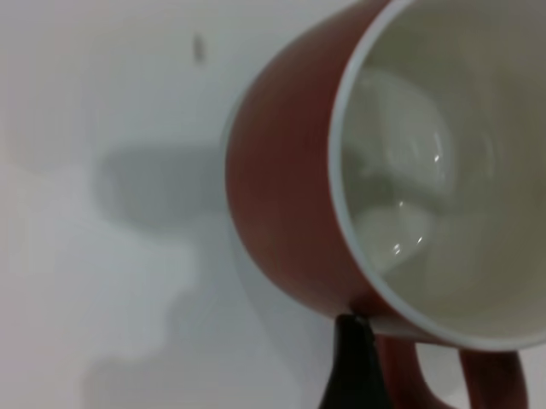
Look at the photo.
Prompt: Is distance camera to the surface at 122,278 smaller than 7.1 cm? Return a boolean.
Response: false

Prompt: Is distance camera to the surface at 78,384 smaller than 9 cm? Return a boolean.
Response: false

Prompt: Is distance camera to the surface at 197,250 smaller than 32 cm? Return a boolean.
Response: true

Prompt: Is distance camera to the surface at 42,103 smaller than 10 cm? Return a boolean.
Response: false

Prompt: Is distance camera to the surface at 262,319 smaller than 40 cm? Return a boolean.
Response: true

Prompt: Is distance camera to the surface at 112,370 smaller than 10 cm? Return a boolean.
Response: false

